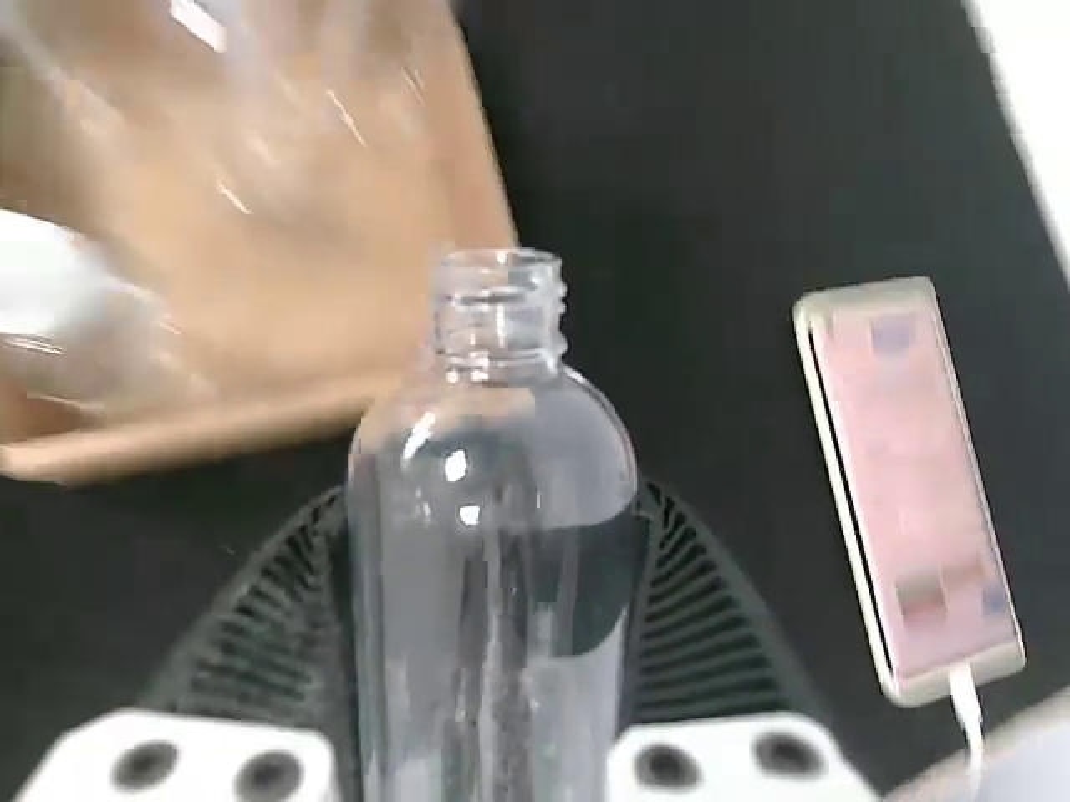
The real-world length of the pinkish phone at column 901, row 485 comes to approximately 0.167 meters.
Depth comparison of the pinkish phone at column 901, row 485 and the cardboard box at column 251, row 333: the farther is the pinkish phone.
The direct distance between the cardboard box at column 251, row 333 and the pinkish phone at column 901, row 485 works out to 0.273 meters.
